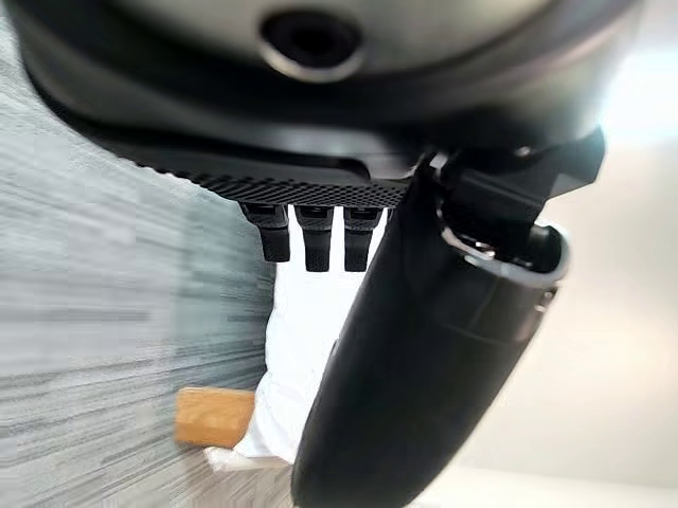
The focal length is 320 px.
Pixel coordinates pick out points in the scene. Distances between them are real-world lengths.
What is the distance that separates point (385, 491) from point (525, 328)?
5.1 centimetres

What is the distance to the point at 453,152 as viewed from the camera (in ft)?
0.200

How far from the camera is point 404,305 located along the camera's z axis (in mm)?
62

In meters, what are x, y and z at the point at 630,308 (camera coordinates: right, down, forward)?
(1.103, 0.169, 1.283)

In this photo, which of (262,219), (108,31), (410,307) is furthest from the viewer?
(262,219)

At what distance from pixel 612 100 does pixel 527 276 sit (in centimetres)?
3.4

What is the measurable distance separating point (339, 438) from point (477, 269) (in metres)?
0.050

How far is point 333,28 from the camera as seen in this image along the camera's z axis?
4.2 cm

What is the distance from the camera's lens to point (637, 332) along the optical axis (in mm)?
1267

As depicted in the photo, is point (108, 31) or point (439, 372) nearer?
point (108, 31)

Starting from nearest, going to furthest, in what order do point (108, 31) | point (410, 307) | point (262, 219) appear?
point (108, 31) → point (410, 307) → point (262, 219)

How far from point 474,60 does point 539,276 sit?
3.7 centimetres

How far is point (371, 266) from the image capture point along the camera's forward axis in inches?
2.79

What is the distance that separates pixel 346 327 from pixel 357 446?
27mm

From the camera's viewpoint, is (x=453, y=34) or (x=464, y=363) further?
(x=464, y=363)

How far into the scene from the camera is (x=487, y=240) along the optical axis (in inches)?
2.56

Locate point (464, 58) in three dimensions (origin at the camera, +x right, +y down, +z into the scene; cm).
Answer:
(1.5, -2.9, 4.5)

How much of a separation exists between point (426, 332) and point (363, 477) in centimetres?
4.1

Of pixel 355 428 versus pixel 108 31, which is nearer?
pixel 108 31

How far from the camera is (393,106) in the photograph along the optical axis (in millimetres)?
52

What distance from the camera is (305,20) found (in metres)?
0.041

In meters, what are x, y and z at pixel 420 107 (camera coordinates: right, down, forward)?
(0.011, -0.025, 0.052)

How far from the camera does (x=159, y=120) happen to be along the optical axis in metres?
0.054
